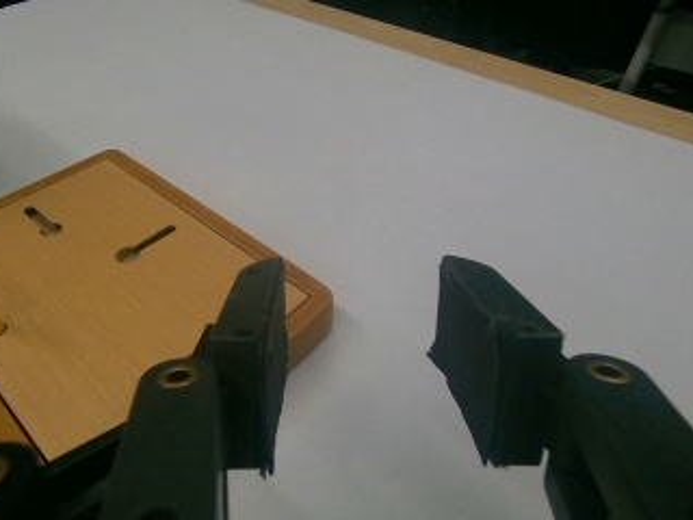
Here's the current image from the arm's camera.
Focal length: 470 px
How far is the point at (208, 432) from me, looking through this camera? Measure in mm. Approximately 56 millimetres
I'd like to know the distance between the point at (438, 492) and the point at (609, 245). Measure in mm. Approximately 161 millimetres
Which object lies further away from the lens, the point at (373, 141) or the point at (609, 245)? The point at (373, 141)
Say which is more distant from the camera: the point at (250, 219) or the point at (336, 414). The point at (250, 219)
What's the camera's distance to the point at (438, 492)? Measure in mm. Approximately 160 millimetres
